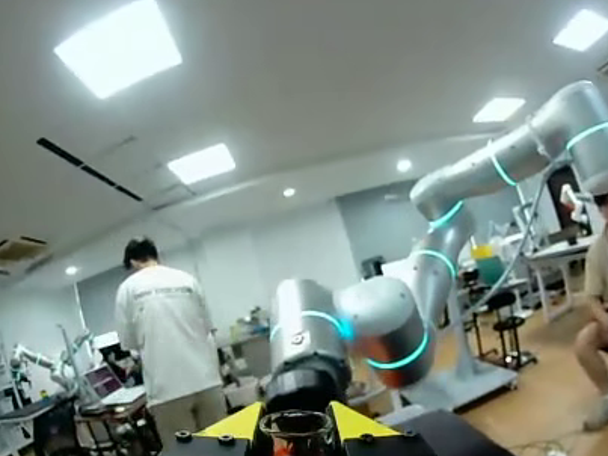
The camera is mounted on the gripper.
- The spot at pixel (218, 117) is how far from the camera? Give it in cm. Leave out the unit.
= 249.0
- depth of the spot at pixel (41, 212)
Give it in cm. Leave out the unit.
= 248.6
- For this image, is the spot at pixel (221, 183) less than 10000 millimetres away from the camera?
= yes
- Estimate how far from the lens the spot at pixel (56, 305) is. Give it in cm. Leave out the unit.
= 437.3
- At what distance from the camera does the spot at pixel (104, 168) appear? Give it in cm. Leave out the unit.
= 245.1
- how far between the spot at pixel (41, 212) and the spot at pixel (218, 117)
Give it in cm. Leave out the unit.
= 207.1
